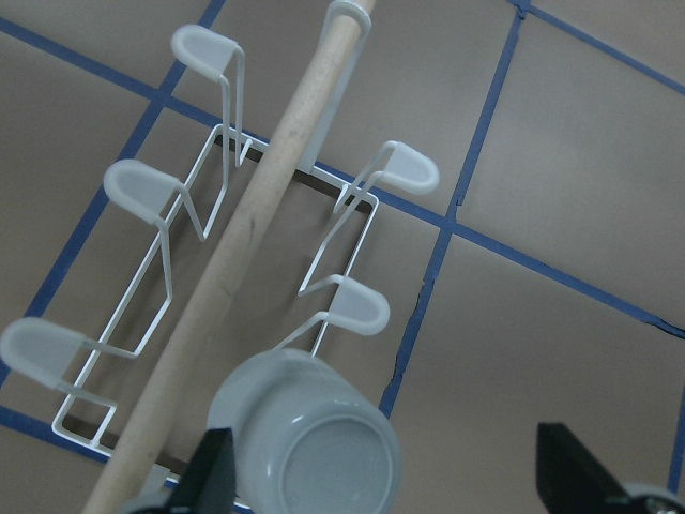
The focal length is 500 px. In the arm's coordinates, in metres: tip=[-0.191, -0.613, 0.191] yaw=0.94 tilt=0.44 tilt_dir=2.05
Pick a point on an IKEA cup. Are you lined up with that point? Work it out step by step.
IKEA cup: at (317, 450)
Spot straight below the gripper: (365, 434)
Gap right in the picture ~ -0.019 m
Gap up in the picture ~ -0.005 m
Picture right, in the arm's axes = (cos(yaw), sin(yaw)) = (cos(0.94), sin(0.94)) = (0.590, 0.808)
Picture up, in the arm's axes = (-sin(yaw), cos(yaw)) = (-0.808, 0.590)
Move = gap right * picture right + gap up * picture up = -0.019 * (0.590, 0.808) + (-0.005) * (-0.808, 0.590) = (-0.007, -0.018) m
Target = tip + move = (-0.191, -0.613) + (-0.007, -0.018) = (-0.198, -0.631) m
Distance to move = sqrt((-0.007)**2 + (-0.018)**2) = 0.019 m
Lined up (within 0.02 m)? 0.019 < 0.02, so yes
